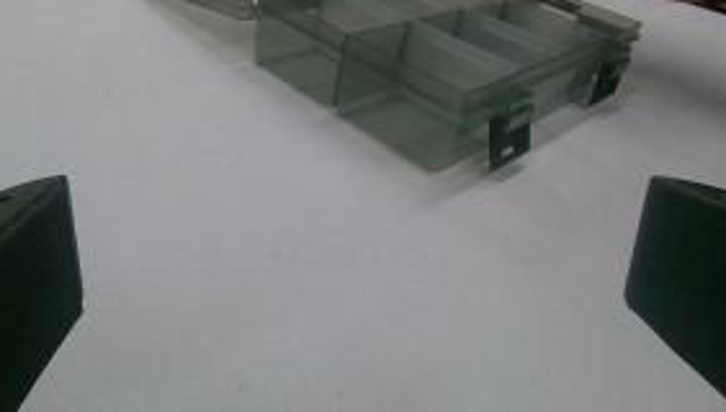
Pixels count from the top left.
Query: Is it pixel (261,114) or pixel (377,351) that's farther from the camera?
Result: pixel (261,114)
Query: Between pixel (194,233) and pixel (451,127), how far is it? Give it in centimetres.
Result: 11.3 cm
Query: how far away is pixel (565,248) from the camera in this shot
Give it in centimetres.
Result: 22.9 cm
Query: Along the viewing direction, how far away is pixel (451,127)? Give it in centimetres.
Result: 23.6 cm
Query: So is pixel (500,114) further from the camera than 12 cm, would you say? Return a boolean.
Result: true
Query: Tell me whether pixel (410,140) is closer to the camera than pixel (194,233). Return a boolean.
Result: false
